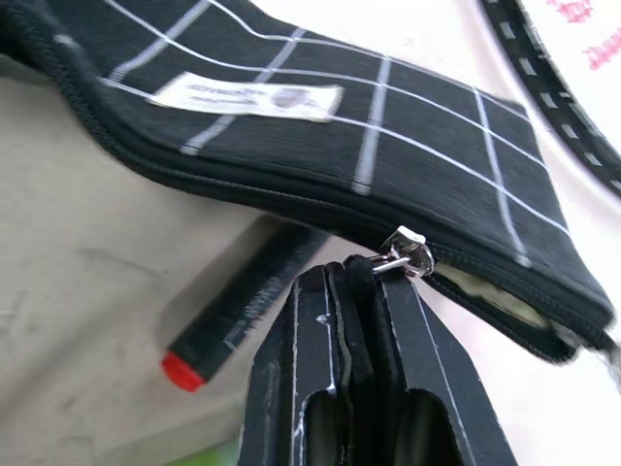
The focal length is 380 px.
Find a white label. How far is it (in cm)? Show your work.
Position in the image: (192, 92)
Edge pixels: (161, 89), (338, 105)
Size in the image = √((338 - 161)² + (105 - 89)²) = 178 px
Physical size ≈ 5.1 cm
Distance = focal length · physical size / size in the image = 380 · 5.1 / 178 = 10.9 cm
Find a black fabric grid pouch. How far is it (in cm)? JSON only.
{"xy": [417, 150], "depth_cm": 10.5}
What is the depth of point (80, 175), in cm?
12.6
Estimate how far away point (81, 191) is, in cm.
12.5
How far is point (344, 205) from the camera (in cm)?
8.8
